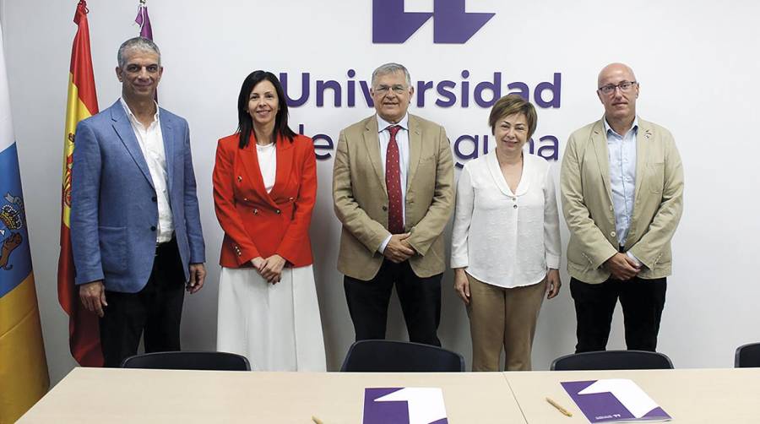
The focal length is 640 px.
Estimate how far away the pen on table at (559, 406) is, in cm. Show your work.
Opposite edges: (545, 398), (572, 416)
Actual size ~ 9.1 cm
Apparent size = sqrt((572 - 545)**2 + (416 - 398)**2) = 32 px
Depth = focal length * actual size / apparent size = 640 * 9.1 / 32 = 182.0 cm
